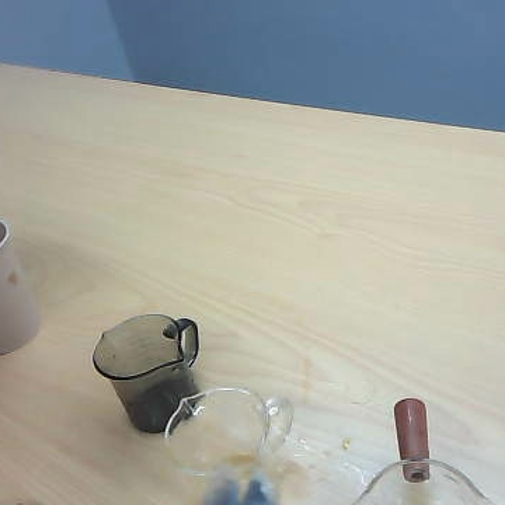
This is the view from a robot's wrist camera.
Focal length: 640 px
1. Planning a pinch grasp on the smoky grey handled measuring cup at x=146, y=355: how wide is it? Reply in plain English.
Measured across, the smoky grey handled measuring cup at x=146, y=355 comes to 0.068 m.
2. Which is at a greater distance from the camera, the brown handle at x=411, y=422 or the smoky grey handled measuring cup at x=146, y=355? Reply in plain English.
In this photo, of the brown handle at x=411, y=422 and the smoky grey handled measuring cup at x=146, y=355, the more distant one is the smoky grey handled measuring cup.
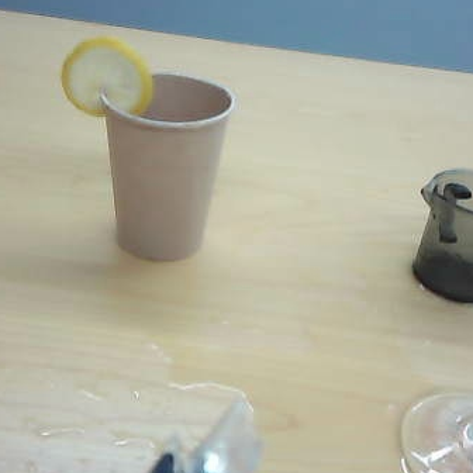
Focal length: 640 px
3. Planning a pinch grasp on the cup at x=164, y=151: how wide is it? Reply in plain English.
Measured across, the cup at x=164, y=151 comes to 0.057 m.
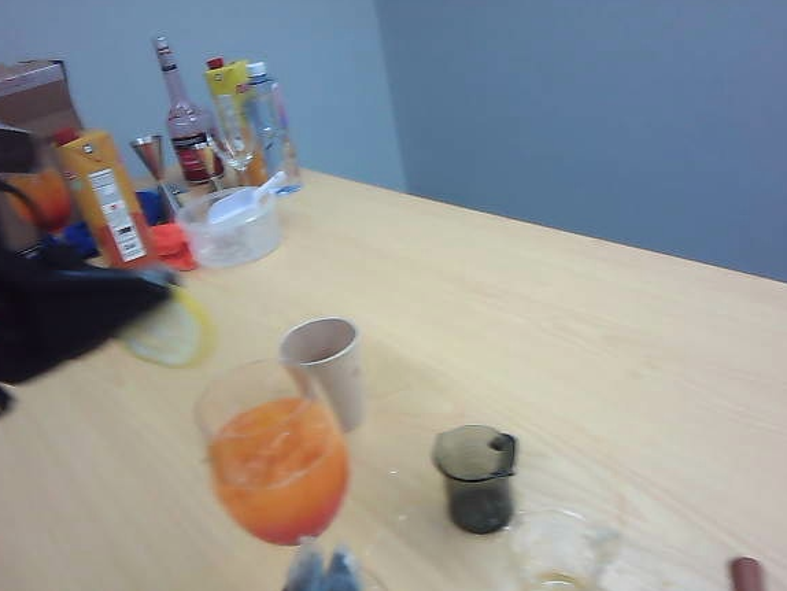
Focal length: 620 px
4. Planning a pinch grasp on the lemon slice at x=174, y=335: how wide is it? Reply in plain English.
Measured across, the lemon slice at x=174, y=335 comes to 0.038 m.
